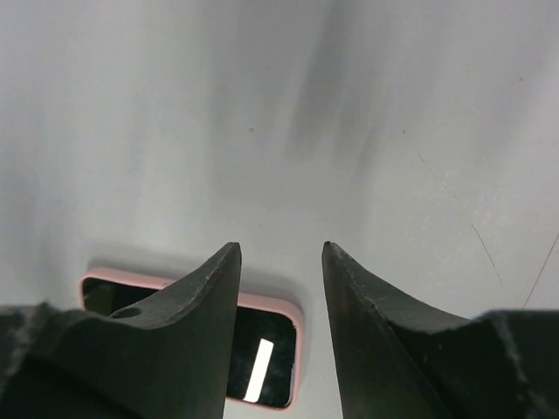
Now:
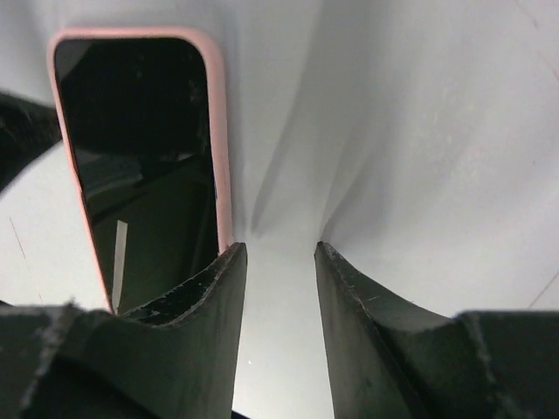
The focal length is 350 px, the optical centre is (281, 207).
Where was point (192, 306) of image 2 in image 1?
on the gripper
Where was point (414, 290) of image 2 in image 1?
hidden
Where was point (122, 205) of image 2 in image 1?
hidden
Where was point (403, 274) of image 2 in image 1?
hidden
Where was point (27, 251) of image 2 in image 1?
hidden
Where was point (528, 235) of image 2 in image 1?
hidden
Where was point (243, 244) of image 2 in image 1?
on the gripper
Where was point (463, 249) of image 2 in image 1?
hidden
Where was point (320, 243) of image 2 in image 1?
on the gripper
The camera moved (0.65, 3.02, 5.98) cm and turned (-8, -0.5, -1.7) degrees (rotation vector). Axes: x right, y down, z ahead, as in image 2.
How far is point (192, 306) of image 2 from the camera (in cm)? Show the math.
In image 1: it moves with the camera, so can't triangulate
Depth by eye: about 8.2 cm
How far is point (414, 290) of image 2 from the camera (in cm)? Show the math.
In image 1: hidden, so can't triangulate
Depth by eye: about 15.2 cm
